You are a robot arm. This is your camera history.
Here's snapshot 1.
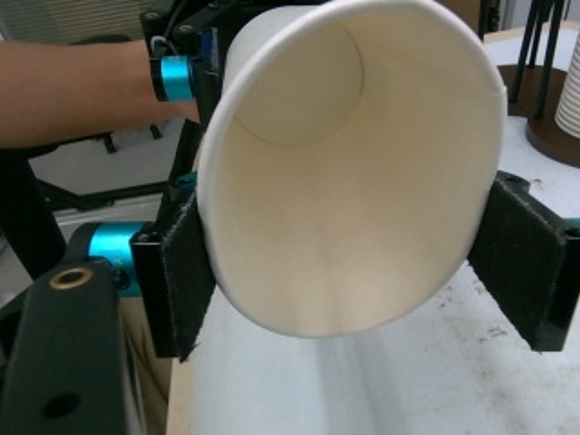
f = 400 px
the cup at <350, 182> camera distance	14.7 centimetres
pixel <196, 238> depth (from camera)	8.6 centimetres
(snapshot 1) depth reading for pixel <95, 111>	29.3 centimetres
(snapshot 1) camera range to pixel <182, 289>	8.1 centimetres
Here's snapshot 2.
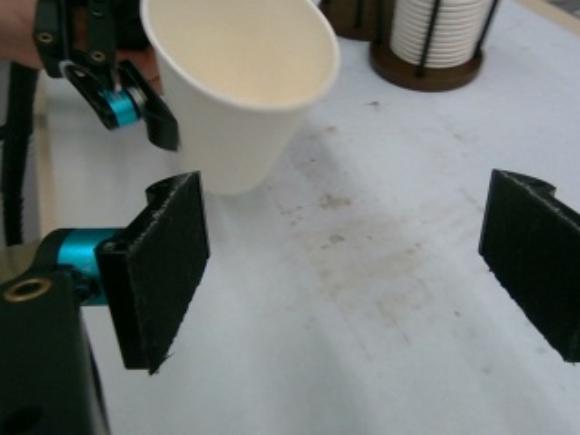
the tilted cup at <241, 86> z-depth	20.2 centimetres
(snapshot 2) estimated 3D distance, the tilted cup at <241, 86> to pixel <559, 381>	21.8 centimetres
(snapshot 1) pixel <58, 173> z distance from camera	175.5 centimetres
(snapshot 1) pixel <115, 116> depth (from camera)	29.7 centimetres
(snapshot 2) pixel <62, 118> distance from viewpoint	34.6 centimetres
